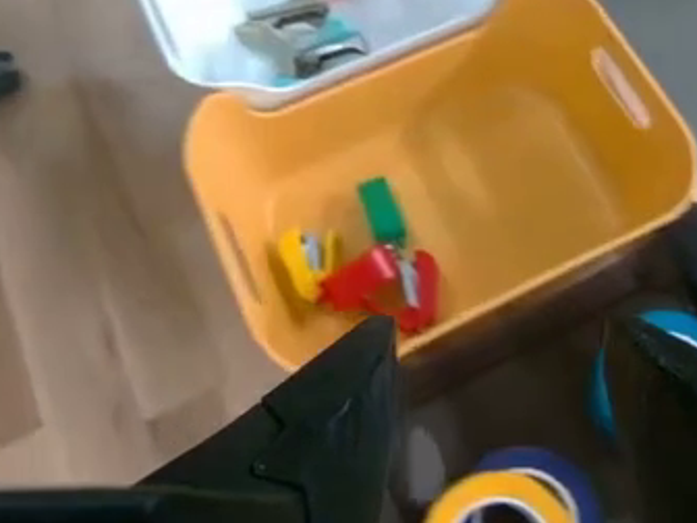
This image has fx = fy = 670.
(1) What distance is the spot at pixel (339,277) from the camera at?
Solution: 324 mm.
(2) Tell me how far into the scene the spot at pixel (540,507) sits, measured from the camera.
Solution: 260 mm.
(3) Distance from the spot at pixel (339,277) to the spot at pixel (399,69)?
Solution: 110 mm.
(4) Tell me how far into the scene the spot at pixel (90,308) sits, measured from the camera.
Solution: 369 mm.
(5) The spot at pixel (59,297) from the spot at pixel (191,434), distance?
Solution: 103 mm.
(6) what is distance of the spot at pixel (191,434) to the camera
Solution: 341 mm.
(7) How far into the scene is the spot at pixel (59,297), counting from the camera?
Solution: 373 mm.
